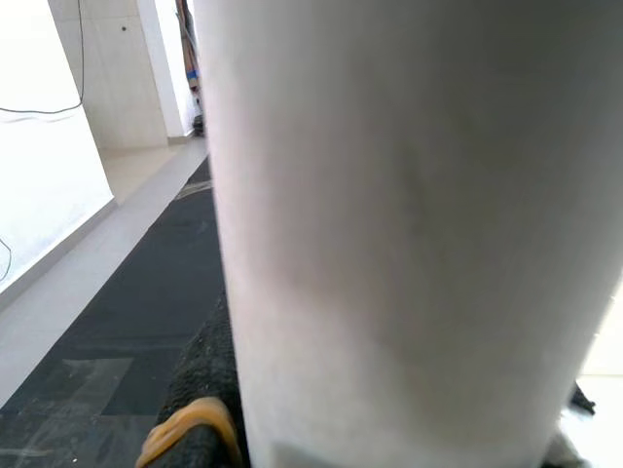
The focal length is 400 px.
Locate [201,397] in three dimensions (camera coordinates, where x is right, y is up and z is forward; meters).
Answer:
(-0.018, -0.027, 0.063)

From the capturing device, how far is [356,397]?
57 mm

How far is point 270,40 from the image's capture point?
0.04 m

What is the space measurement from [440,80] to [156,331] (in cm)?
34.4

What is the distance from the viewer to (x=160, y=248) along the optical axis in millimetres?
451

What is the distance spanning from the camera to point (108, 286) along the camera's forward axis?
393mm

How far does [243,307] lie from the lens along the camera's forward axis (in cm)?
6.3

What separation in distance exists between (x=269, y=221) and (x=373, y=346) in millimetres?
22

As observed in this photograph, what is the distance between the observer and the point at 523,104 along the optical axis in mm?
42

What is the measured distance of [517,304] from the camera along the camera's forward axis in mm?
51

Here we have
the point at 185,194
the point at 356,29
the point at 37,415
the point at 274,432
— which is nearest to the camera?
the point at 356,29

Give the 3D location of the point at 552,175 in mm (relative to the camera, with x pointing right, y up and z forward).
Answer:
(27, 6, 45)

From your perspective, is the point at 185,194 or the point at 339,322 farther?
the point at 185,194

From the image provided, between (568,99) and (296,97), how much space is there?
0.097ft

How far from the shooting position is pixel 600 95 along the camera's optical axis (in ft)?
0.14

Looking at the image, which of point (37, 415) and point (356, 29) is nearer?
point (356, 29)

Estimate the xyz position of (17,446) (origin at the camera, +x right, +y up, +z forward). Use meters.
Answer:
(-0.188, -0.135, 0.248)

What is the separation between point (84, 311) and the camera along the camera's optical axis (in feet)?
1.18

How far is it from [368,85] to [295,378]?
0.04m

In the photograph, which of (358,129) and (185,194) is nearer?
(358,129)

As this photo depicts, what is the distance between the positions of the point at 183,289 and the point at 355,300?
1.184 ft

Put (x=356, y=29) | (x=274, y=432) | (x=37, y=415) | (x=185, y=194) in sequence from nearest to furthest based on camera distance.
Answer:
(x=356, y=29)
(x=274, y=432)
(x=37, y=415)
(x=185, y=194)

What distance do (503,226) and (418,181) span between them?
0.01 m
